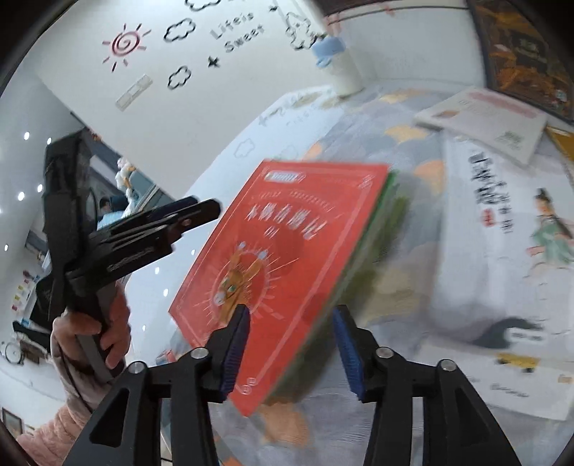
I want to know how far the surface at [202, 108] is from the surface at [134, 284].
Options: 196.6 cm | 74.9 cm | 46.2 cm | 121.3 cm
Answer: 121.3 cm
Is the surface at [274, 176] nearer to the point the photo was taken from than the surface at [417, 371]?
Options: Yes | No
Answer: No
Give me the depth of the surface at [395, 380].
Options: 3.3 cm | 1.0 cm | 1.8 cm | 6.0 cm
Answer: 6.0 cm
Which would the camera see as farther away: the surface at [202, 108] or the surface at [134, 284]?
Options: the surface at [202, 108] | the surface at [134, 284]
Answer: the surface at [202, 108]
How far is the surface at [146, 307] from me, looking through this camera?
Options: 63.8 cm | 34.6 cm
Answer: 34.6 cm
